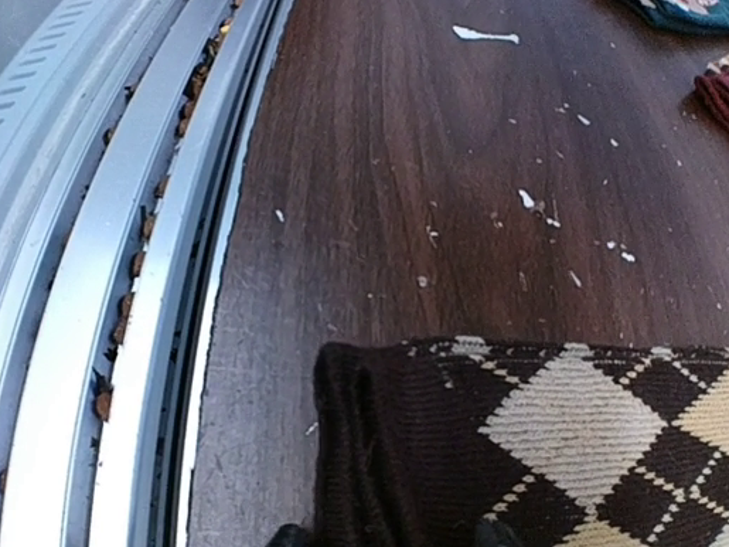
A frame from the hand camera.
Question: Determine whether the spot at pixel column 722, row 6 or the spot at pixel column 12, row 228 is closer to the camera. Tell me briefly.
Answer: Pretty sure it's the spot at pixel column 12, row 228.

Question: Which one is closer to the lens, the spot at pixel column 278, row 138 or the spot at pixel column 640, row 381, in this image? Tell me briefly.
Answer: That would be the spot at pixel column 640, row 381.

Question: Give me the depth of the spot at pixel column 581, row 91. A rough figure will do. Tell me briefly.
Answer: The camera is 184 mm from the spot at pixel column 581, row 91.

